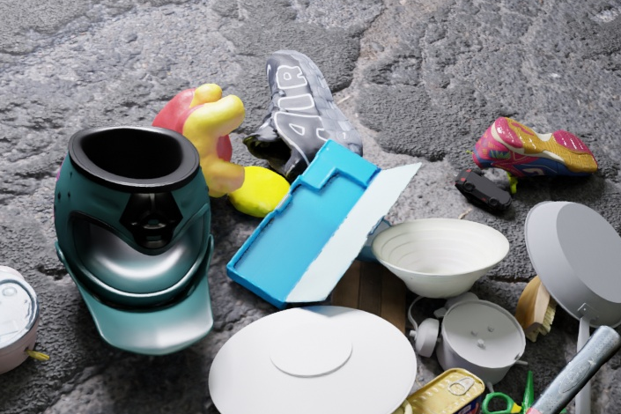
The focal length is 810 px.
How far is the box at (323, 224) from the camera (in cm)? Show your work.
Opposite edges: (228, 275), (420, 164)
Physical size ≈ 28.6 cm
Size in pixels = √((420 - 228)² + (275 - 164)²) = 222 px
Depth = focal length × physical size / size in pixels = 810 × 28.6 / 222 = 104.4 cm
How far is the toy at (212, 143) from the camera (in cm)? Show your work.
Opposite edges: (174, 96), (243, 182)
Physical size ≈ 14.7 cm
Size in pixels = √((243 - 174)² + (182 - 96)²) = 110 px
Depth = focal length × physical size / size in pixels = 810 × 14.7 / 110 = 108.2 cm
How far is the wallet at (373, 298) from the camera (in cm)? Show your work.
Opposite edges: (332, 292), (406, 321)
Physical size ≈ 10.3 cm
Size in pixels = √((406 - 332)² + (321 - 292)²) = 79 px
Depth = focal length × physical size / size in pixels = 810 × 10.3 / 79 = 105.6 cm
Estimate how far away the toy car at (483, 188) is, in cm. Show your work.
Opposite edges: (458, 174), (506, 209)
Physical size ≈ 9.1 cm
Size in pixels = √((506 - 458)² + (209 - 174)²) = 59 px
Depth = focal length × physical size / size in pixels = 810 × 9.1 / 59 = 124.9 cm
